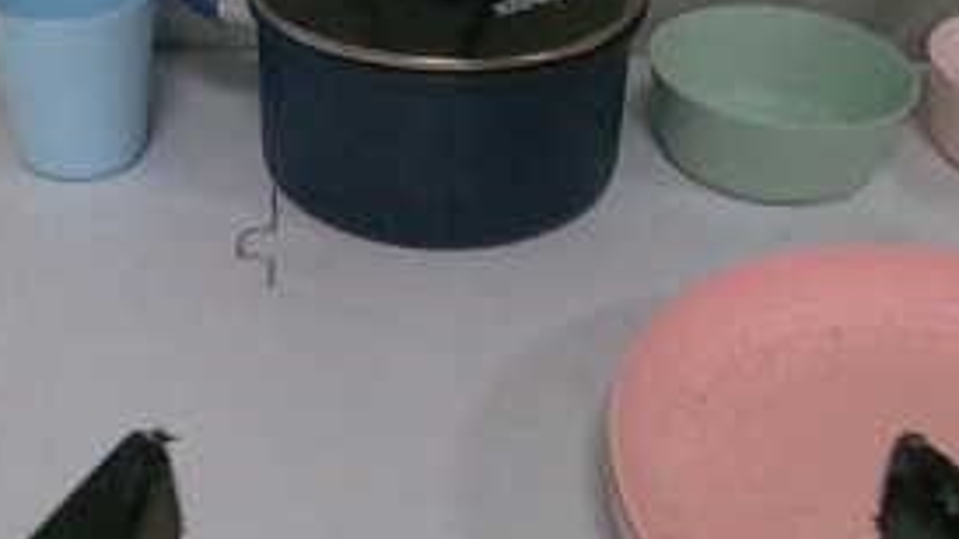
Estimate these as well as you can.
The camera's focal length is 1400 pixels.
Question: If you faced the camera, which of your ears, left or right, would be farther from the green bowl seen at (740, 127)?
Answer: right

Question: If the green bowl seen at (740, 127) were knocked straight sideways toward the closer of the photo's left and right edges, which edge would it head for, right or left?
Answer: right

